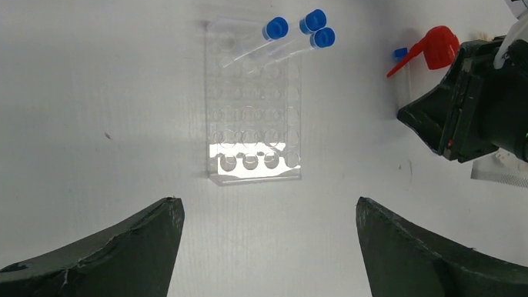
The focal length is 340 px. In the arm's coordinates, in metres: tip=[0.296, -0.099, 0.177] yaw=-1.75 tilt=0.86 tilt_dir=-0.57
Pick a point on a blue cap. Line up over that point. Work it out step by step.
Blue cap: pixel (313, 21)
Where the gripper would land: (197, 168)
Offset right in the picture ~ 0.064 m
Offset up in the picture ~ 0.108 m
Picture right, in the arm's axes = (cos(yaw), sin(yaw)) = (cos(-1.75), sin(-1.75)) = (-0.178, -0.984)
Picture up, in the arm's axes = (-sin(yaw), cos(yaw)) = (0.984, -0.178)
Move = offset right * picture right + offset up * picture up = 0.064 * (-0.178, -0.984) + 0.108 * (0.984, -0.178) = (0.095, -0.082) m
New position = tip + move = (0.296, -0.099) + (0.095, -0.082) = (0.391, -0.181) m
Distance to move = sqrt(0.095**2 + (-0.082)**2) = 0.125 m
Lined up already (within 0.02 m)? 0.125 >= 0.02, so no
